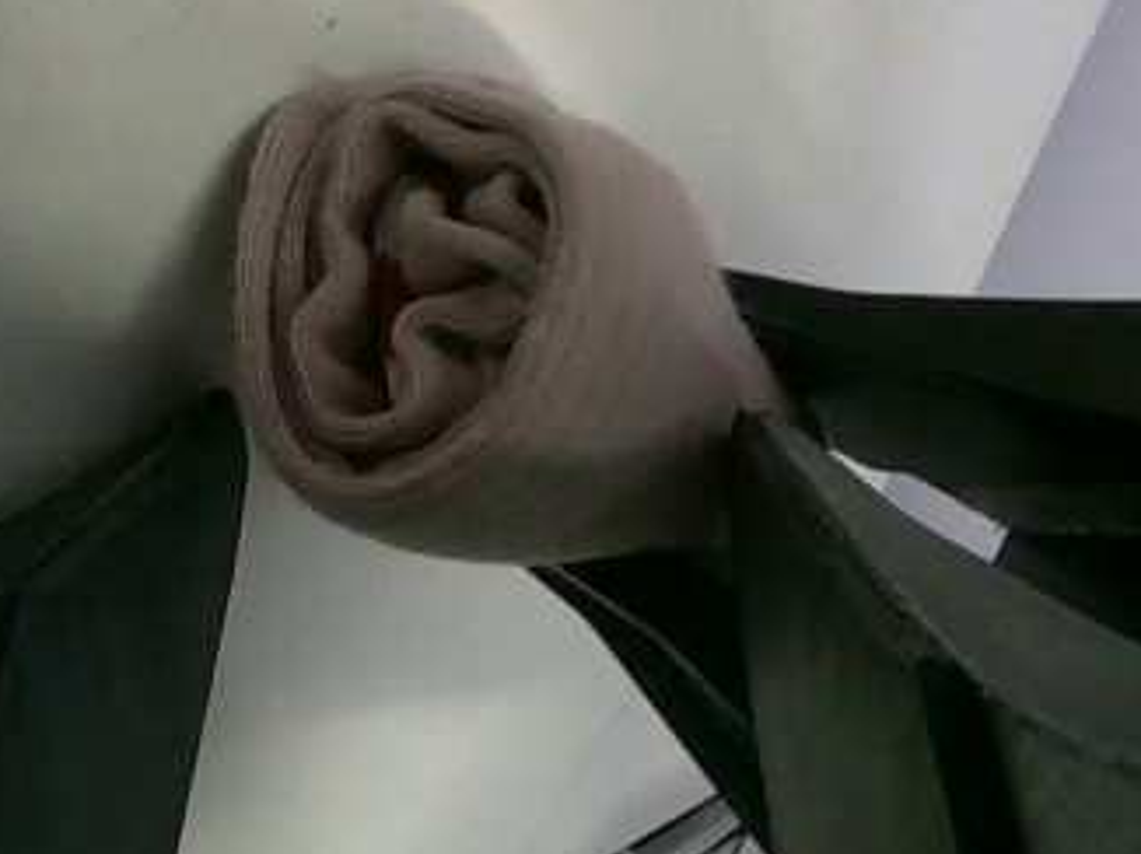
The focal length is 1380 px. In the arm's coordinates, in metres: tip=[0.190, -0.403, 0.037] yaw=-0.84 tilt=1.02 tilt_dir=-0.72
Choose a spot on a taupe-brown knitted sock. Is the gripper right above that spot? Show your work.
Taupe-brown knitted sock: pixel (502, 365)
Spot straight below the gripper: (297, 339)
Offset right in the picture ≈ -0.006 m (as if seen from straight overhead; perspective puts the point's pixel right of the landing spot)
Offset up in the picture ≈ 0.020 m
Picture right, in the arm's axes = (cos(yaw), sin(yaw)) = (cos(-0.84), sin(-0.84)) = (0.667, -0.745)
Picture up, in the arm's axes = (-sin(yaw), cos(yaw)) = (0.745, 0.667)
Move = offset right × picture right + offset up × picture up = -0.006 × (0.667, -0.745) + 0.020 × (0.745, 0.667) = (0.011, 0.018) m
Goal = tip + move = (0.190, -0.403) + (0.011, 0.018) = (0.201, -0.385) m
Distance to move = √(0.011² + 0.018²) = 0.021 m
Lined up (within 0.02 m)? 0.021 ≥ 0.02, so no
